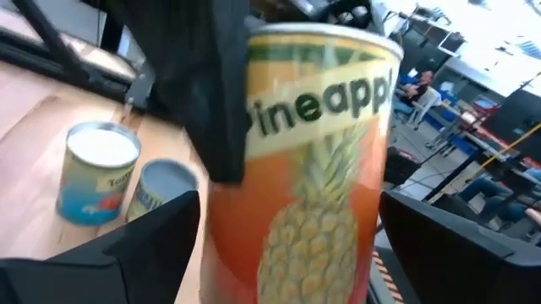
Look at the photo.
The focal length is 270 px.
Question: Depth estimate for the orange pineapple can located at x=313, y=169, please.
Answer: 7.8 centimetres

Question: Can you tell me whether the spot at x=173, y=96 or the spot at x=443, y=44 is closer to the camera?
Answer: the spot at x=173, y=96

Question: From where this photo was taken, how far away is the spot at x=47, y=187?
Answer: 31.1 centimetres

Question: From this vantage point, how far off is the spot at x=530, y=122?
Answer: 203.6 centimetres

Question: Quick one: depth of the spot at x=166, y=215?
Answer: 7.9 centimetres

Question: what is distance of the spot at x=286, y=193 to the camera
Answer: 7.9 centimetres

